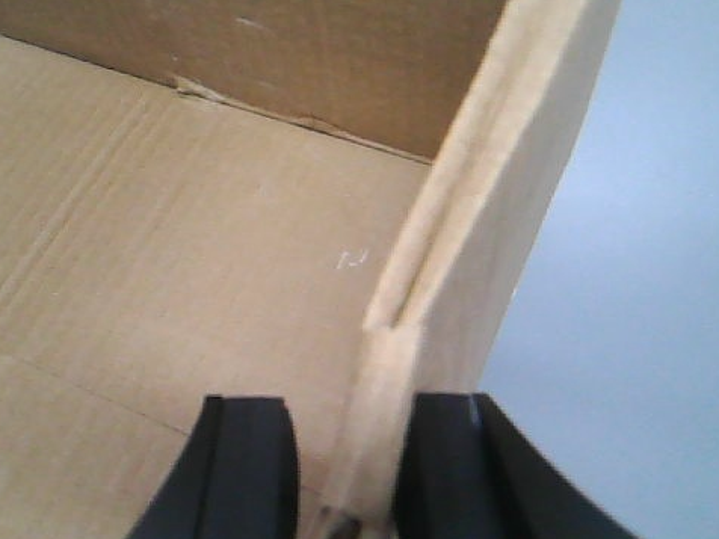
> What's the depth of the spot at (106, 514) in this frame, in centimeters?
27.3
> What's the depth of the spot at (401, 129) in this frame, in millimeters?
320
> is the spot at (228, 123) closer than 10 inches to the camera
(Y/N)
N
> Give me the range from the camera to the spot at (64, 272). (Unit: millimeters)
322
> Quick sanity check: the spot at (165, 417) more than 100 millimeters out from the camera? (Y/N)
Y
